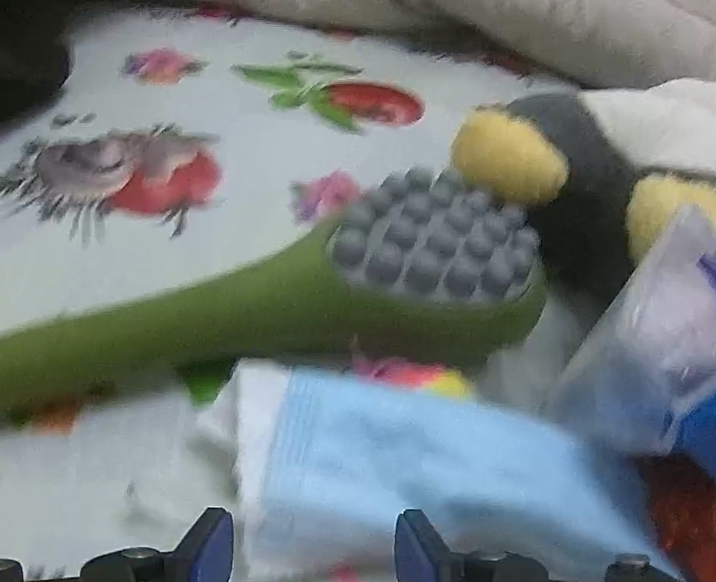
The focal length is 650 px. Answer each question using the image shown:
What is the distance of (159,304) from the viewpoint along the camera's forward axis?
23.7 centimetres

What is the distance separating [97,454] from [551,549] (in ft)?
0.543

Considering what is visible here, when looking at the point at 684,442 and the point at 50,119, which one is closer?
the point at 684,442

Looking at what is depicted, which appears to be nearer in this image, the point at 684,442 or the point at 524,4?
the point at 684,442

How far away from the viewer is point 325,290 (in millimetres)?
256

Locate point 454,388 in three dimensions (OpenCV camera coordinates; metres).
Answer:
(0.037, 0.037, 0.245)

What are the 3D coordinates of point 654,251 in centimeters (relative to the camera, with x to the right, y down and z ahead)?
(10.6, -1.6, 21.5)

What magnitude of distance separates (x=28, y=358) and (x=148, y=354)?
0.150 ft

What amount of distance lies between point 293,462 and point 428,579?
99mm

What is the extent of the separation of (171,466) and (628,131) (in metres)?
0.269

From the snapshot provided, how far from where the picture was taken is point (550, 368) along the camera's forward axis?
0.977 feet

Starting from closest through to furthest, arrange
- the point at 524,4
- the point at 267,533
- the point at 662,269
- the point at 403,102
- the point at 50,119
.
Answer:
1. the point at 267,533
2. the point at 662,269
3. the point at 50,119
4. the point at 403,102
5. the point at 524,4

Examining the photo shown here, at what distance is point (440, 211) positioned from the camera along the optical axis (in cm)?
28.8

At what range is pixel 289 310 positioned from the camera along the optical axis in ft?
0.826

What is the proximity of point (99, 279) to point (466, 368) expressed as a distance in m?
0.165

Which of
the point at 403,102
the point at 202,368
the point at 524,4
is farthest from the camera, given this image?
the point at 524,4

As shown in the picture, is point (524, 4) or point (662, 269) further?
point (524, 4)

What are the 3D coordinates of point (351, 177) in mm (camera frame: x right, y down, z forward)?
(-3, -64, 362)

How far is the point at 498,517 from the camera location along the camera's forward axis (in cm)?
19.9

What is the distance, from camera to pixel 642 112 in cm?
31.4

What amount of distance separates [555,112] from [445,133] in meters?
0.114

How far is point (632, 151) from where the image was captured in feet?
0.991

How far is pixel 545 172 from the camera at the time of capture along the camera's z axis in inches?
11.57
